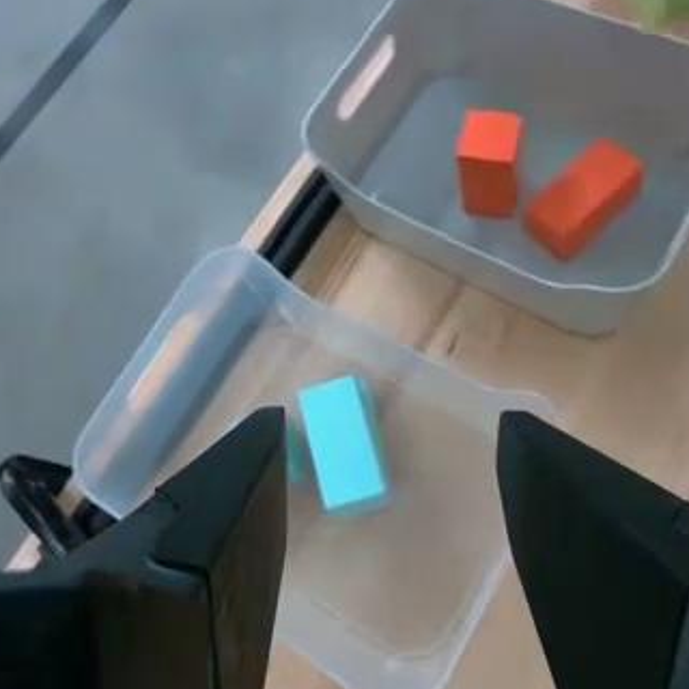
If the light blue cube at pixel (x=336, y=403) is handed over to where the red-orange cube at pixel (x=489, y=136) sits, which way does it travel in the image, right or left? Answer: right
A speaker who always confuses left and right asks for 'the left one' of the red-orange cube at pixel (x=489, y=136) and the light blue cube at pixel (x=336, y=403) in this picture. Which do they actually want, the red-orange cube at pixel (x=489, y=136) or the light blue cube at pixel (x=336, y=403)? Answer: the red-orange cube
